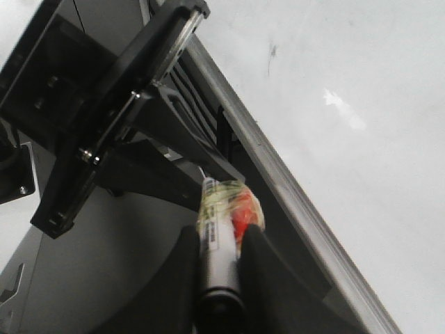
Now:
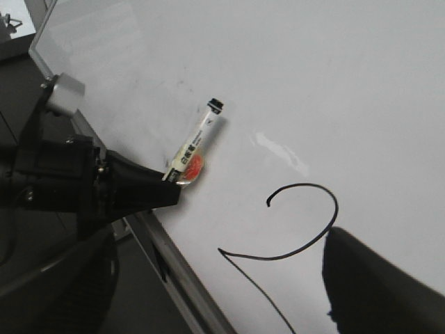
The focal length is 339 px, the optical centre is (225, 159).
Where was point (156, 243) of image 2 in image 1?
[250, 141]
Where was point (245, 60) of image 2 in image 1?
out of view
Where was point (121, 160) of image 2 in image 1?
moved
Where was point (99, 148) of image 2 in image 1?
moved
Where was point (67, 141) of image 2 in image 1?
moved
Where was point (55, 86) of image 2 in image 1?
moved
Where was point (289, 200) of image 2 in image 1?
out of view
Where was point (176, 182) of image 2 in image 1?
moved
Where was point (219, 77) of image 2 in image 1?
out of view
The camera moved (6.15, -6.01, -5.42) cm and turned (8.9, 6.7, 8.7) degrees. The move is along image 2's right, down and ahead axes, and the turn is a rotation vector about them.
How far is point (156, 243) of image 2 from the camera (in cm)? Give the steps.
Same point in image 1: (250, 141)
Lens distortion: small
Without the rotation = (250, 141) rotated by (-8.9, -6.7, -8.7) degrees = (211, 193)
Disparity in x = 211 − 156 = 55 px
Pixels from centre = 211 − 225 = -14 px
Depth = (focal length × move right − pixels from centre × move ahead) / disparity = (339 × 6.15 − (-14) × (-5.42)) / 55 = (2084.85 − 75.88) / 55 = 2008.97 / 55 = 36.5 cm
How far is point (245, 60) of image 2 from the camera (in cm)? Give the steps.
Same point in image 1: out of view, so can't triangulate
Depth by eye ≈ 36.6 cm
